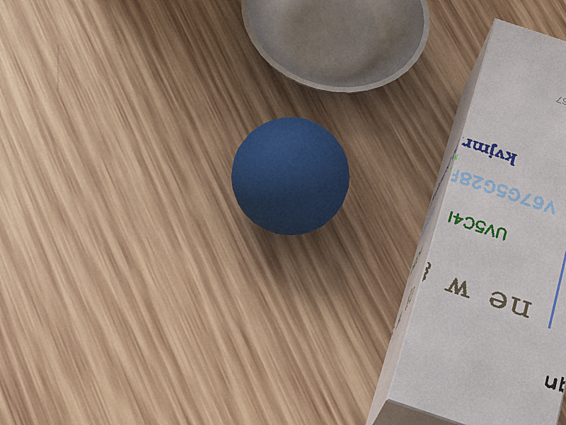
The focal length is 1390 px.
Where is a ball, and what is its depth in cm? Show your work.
Pixel: (290, 176)
Edge pixels: (231, 176), (349, 176)
Size in the image = 349 - 231 = 118 px
Physical size ≈ 5.5 cm
Depth = focal length × physical size / size in the image = 1390 × 5.5 / 118 = 64.8 cm
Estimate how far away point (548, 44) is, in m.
0.675
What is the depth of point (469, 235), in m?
0.621
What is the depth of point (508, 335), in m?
0.600
